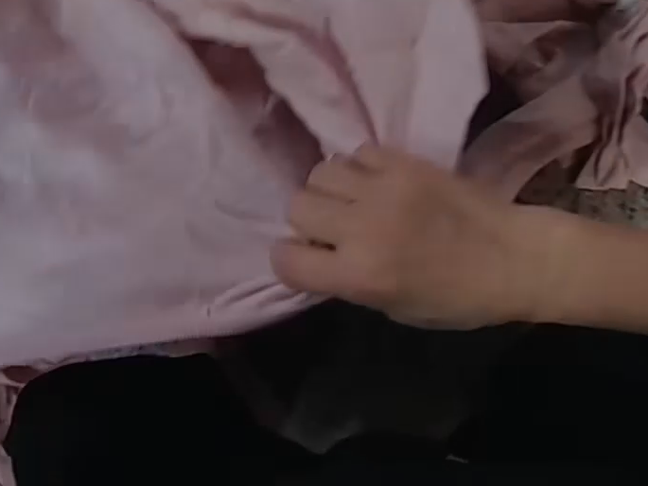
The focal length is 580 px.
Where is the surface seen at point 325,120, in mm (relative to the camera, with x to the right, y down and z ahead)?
(0, -72, 336)

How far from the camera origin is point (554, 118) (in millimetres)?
532

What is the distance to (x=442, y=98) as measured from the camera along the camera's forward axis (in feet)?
1.010

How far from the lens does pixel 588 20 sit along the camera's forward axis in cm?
50.5

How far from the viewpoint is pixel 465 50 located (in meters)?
0.308

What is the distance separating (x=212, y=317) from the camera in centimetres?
29.3

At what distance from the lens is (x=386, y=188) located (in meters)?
0.263

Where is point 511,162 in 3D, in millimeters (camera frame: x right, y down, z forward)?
(193, -81, 576)

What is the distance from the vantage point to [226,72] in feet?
1.319

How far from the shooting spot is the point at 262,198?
0.326m

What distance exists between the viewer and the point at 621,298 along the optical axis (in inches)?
9.02

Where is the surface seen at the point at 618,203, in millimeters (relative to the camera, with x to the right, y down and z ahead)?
(332, -37, 600)
